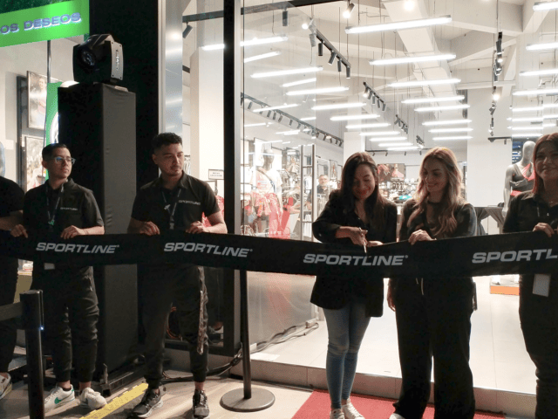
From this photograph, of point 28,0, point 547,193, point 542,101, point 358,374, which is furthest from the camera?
point 542,101

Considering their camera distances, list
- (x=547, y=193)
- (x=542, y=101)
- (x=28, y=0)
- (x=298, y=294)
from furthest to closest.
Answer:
(x=542, y=101) → (x=298, y=294) → (x=28, y=0) → (x=547, y=193)

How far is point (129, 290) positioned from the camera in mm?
3324

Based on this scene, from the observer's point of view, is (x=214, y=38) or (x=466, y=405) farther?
(x=214, y=38)

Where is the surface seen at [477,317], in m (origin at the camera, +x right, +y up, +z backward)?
(2.03, -1.10, -4.77)

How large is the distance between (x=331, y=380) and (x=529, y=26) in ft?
33.9

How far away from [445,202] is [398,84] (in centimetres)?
860

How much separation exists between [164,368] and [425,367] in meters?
2.10

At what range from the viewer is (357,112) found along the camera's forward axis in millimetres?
18756

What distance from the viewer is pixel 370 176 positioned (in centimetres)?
231

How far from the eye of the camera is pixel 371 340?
13.2ft

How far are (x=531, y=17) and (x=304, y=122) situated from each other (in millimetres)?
7542

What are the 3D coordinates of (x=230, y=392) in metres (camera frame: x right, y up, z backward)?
(-0.32, -1.21, -3.08)

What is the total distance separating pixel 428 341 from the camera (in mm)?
2285

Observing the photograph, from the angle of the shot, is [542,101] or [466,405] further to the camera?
[542,101]

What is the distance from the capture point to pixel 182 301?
8.86ft

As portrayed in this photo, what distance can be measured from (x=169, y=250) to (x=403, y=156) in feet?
77.2

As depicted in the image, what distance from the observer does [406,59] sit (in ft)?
27.1

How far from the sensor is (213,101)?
667 centimetres

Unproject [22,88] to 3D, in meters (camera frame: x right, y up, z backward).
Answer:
(-3.55, 1.67, -6.43)

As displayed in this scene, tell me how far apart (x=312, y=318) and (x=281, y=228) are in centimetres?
99

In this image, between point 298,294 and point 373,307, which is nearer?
point 373,307

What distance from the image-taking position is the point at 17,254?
2755mm
